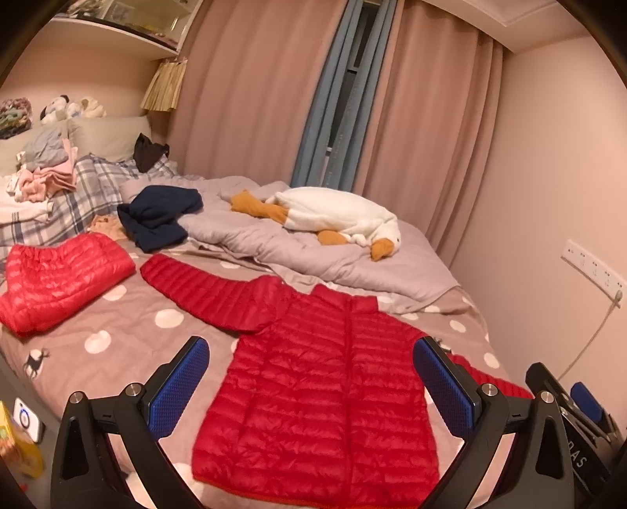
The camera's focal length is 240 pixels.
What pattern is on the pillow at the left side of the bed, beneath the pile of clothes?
It has a plaid pattern of dark lines on a pale background.
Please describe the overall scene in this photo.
A bedroom is seen from a gripper-mounted camera, with a bed covered in clothes, bedding and a white and orange plush toy. A red quilted jacket is spread out flat at the front of the bed, and another red quilted item lies to its left. Pinkish curtains hang behind the bed, with a blue-grey curtain partly covering a dark window.
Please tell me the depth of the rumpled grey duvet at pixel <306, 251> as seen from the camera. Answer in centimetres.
78.1 cm.
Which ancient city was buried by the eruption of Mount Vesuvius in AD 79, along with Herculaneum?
Pompeii
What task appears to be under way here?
It looks like clothes are being folded or sorted on a bed.
